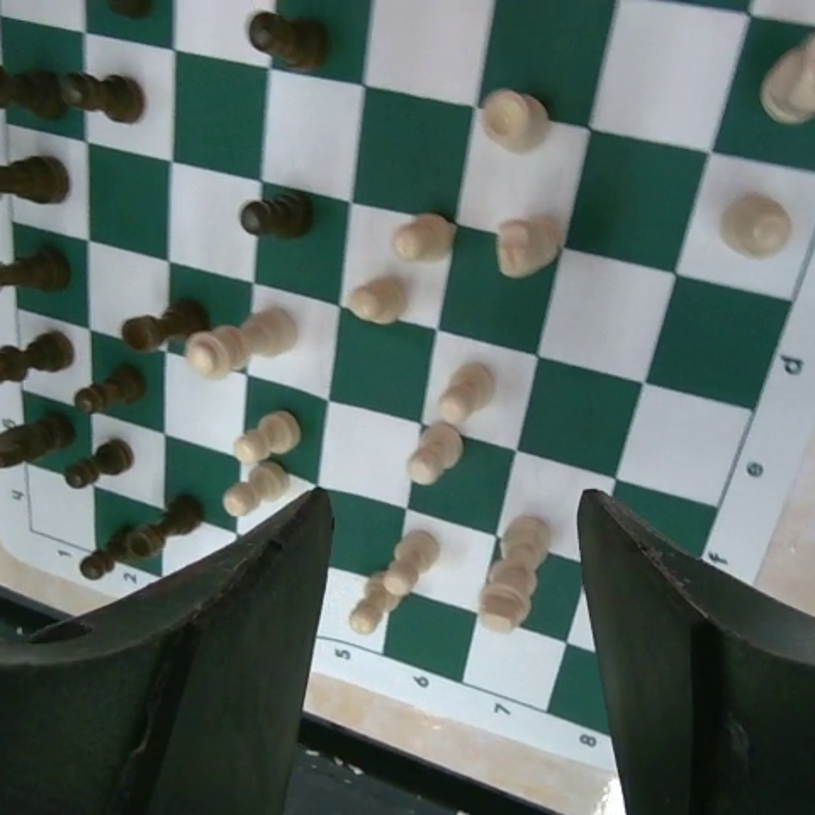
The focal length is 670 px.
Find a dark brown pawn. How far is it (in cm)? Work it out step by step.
Pixel: (187, 318)
Endpoints: (123, 341), (207, 311)
Span in pixels = √((207 - 123)² + (341 - 311)²) = 89 px
Actual span ≈ 3.3 cm
Distance = focal length · actual span / span in pixels = 670 · 3.3 / 89 = 24.8 cm
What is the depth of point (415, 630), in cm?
28.3
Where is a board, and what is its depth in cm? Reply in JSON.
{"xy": [663, 364], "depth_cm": 22.2}
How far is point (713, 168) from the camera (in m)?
0.200
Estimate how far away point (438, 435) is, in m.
0.242
